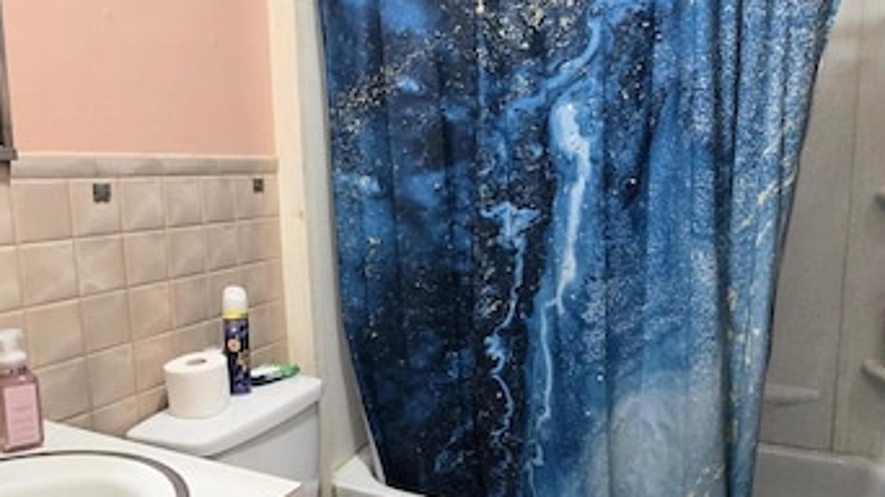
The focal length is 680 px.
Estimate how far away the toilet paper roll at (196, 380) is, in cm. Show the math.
Endpoints: (196, 351), (196, 419)
Real span ≈ 12.7 cm
Span in the image = 419 - 351 = 68 px
Distance from the camera = focal length * real span / span in the image = 680 * 12.7 / 68 = 127.0 cm
